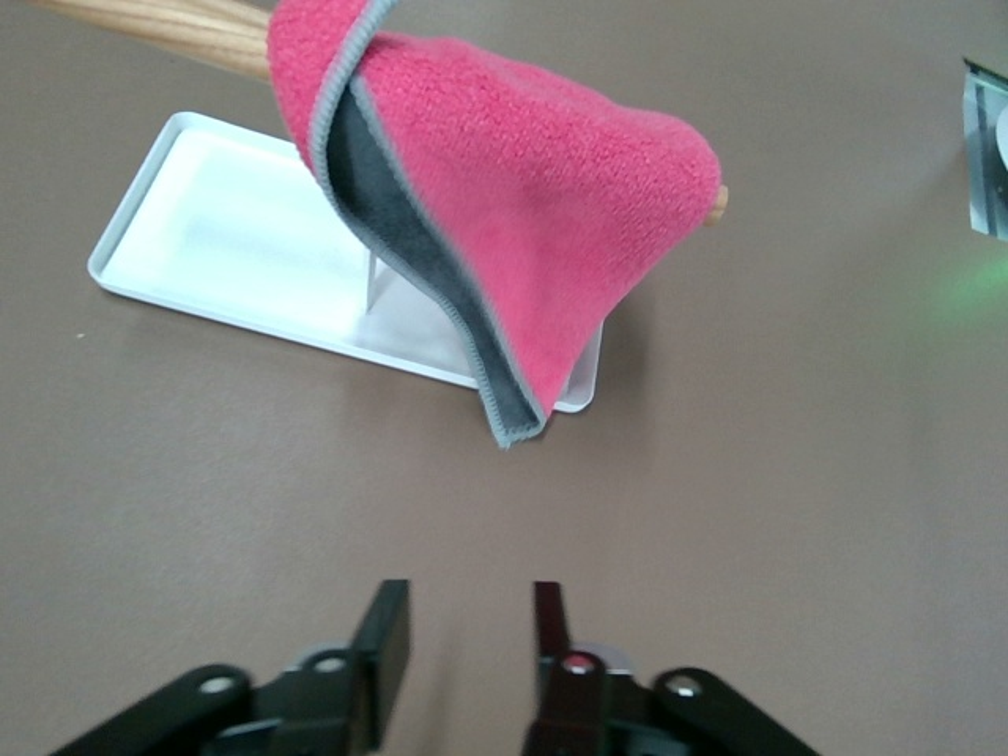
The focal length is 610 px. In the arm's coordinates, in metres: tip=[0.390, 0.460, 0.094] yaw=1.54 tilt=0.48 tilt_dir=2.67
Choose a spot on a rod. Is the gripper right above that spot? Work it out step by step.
Rod: pixel (175, 24)
Spot straight below the gripper: (434, 611)
Offset right in the image ≈ -0.093 m
Offset up in the image ≈ 0.164 m
Image right, in the arm's axes = (cos(yaw), sin(yaw)) = (cos(1.54), sin(1.54)) = (0.031, 1.000)
Image up, in the arm's axes = (-sin(yaw), cos(yaw)) = (-1.000, 0.031)
Move = offset right · image right + offset up · image up = -0.093 · (0.031, 1.000) + 0.164 · (-1.000, 0.031) = (-0.167, -0.088) m
New position = tip + move = (0.390, 0.460) + (-0.167, -0.088) = (0.223, 0.372) m
Length of the move = √((-0.167)² + (-0.088)²) = 0.189 m
Lined up (within 0.02 m)? 0.189 ≥ 0.02, so no
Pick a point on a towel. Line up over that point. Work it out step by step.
Towel: pixel (536, 175)
Spot straight below the gripper: (434, 611)
Offset right in the image ≈ 0.017 m
Offset up in the image ≈ 0.132 m
Image right, in the arm's axes = (cos(yaw), sin(yaw)) = (cos(1.54), sin(1.54)) = (0.031, 1.000)
Image up, in the arm's axes = (-sin(yaw), cos(yaw)) = (-1.000, 0.031)
Move = offset right · image right + offset up · image up = 0.017 · (0.031, 1.000) + 0.132 · (-1.000, 0.031) = (-0.131, 0.021) m
New position = tip + move = (0.390, 0.460) + (-0.131, 0.021) = (0.259, 0.481) m
Length of the move = √((-0.131)² + 0.021²) = 0.133 m
Lined up already (within 0.02 m)? 0.133 ≥ 0.02, so no
